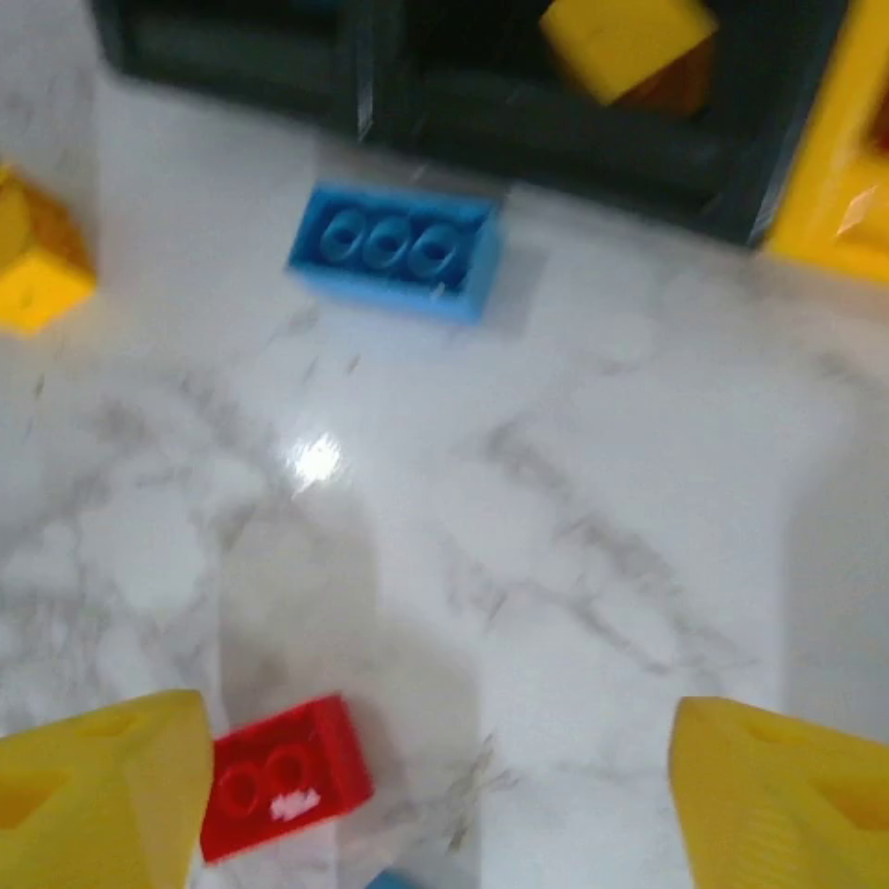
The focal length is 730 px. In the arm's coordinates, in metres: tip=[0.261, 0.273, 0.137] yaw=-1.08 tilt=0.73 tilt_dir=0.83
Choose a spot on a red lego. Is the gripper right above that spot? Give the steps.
Red lego: pixel (280, 778)
Going straight down, the gripper lands at: (568, 681)
Error right in the image ≈ -0.080 m
Error up in the image ≈ -0.027 m
Image right, in the arm's axes = (cos(yaw), sin(yaw)) = (cos(-1.08), sin(-1.08)) = (0.471, -0.882)
Image up, in the arm's axes = (-sin(yaw), cos(yaw)) = (0.882, 0.471)
Move = error right * image right + error up * image up = -0.080 * (0.471, -0.882) + (-0.027) * (0.882, 0.471) = (-0.061, 0.058) m
New position = tip + move = (0.261, 0.273) + (-0.061, 0.058) = (0.200, 0.331) m
Distance to move = sqrt((-0.061)^2 + 0.058^2) = 0.084 m
Lined up (within 0.02 m)? 0.084 >= 0.02, so no
